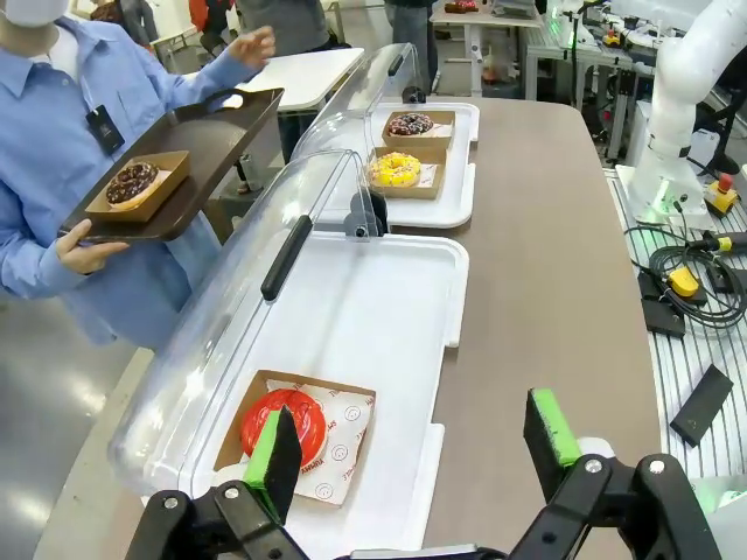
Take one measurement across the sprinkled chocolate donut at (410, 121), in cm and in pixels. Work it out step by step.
True size ≈ 9.6 cm
Edge pixels: (386, 124), (433, 124)
Size in the image = 433 - 386 = 47 px
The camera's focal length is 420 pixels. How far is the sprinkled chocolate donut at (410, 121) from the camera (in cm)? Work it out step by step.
Depth = focal length × true size / size in the image = 420 × 9.6 / 47 = 85.8 cm
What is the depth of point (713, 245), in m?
0.689
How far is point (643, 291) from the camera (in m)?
0.672
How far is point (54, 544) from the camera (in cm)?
105.0
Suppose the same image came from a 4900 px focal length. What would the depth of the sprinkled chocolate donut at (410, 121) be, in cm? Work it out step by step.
Depth = focal length × true size / size in the image = 4900 × 9.6 / 47 = 1000.9 cm
